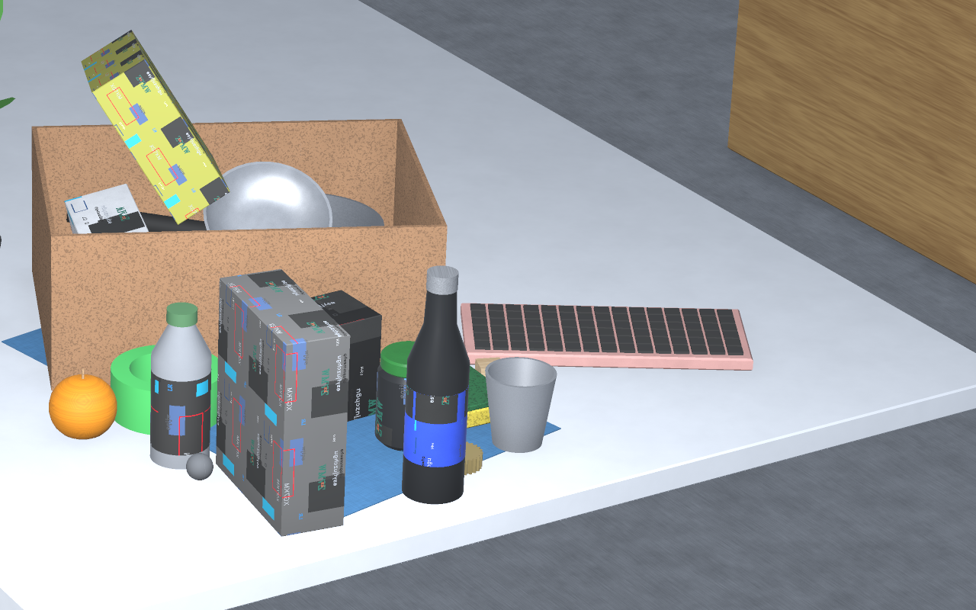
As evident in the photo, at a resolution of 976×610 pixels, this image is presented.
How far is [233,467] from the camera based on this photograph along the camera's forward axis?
3.515m

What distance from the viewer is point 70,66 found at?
454.6 cm

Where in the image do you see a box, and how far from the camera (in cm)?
[154,127], 368.5 cm

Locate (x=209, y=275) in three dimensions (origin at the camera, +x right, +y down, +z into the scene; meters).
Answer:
(-0.281, -0.030, 3.671)

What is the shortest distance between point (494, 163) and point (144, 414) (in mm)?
841

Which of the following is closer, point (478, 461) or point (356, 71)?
point (478, 461)

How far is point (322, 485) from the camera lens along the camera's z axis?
342.5cm

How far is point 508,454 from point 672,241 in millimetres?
590

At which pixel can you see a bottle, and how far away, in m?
(180, 390), 3.513 m

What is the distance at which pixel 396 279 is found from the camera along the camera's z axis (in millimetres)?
3710

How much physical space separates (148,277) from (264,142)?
334 millimetres

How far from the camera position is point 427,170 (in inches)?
168.81

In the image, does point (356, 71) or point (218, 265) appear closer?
point (218, 265)

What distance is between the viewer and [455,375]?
3453 mm

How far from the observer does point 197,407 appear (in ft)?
11.572

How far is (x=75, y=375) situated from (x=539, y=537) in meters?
1.375

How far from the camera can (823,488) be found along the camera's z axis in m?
5.031

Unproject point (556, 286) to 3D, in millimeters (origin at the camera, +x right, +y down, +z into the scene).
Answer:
(75, -21, 3996)
